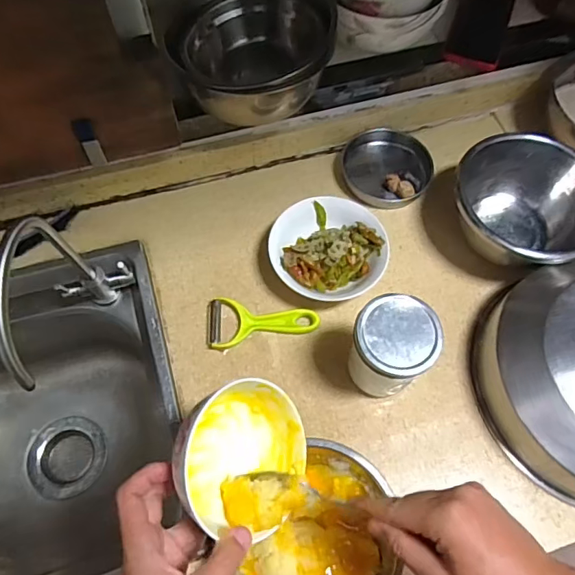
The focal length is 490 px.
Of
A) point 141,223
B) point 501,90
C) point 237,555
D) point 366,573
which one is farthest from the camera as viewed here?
point 501,90

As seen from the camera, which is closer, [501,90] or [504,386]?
[504,386]

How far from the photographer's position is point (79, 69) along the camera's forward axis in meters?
0.474

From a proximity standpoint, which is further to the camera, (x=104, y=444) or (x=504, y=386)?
(x=104, y=444)

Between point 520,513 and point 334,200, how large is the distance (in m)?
0.600

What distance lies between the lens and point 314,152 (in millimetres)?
750

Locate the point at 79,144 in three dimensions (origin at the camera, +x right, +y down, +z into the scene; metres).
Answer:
(-0.233, -0.161, 0.551)

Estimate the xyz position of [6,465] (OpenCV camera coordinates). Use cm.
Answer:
(-39.9, 25.3, 69.7)

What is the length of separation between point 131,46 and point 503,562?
0.530 metres

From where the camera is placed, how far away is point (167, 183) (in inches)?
27.97

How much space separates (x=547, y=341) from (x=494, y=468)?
15.5 centimetres

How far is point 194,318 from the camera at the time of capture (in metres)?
0.627

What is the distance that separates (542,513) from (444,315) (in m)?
0.415

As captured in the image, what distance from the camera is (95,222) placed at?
2.273 ft

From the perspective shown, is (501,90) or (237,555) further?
(501,90)

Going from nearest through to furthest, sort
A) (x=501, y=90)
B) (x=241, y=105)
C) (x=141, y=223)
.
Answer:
(x=241, y=105), (x=141, y=223), (x=501, y=90)

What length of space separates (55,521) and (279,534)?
1.248 feet

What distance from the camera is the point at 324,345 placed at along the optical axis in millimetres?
612

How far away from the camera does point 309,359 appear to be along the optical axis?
1.988 ft

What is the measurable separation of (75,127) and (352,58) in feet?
1.278

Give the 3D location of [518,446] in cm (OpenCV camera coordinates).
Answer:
(26.0, 17.9, 55.3)

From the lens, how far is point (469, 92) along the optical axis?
0.758 metres

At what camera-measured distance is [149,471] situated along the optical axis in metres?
0.391
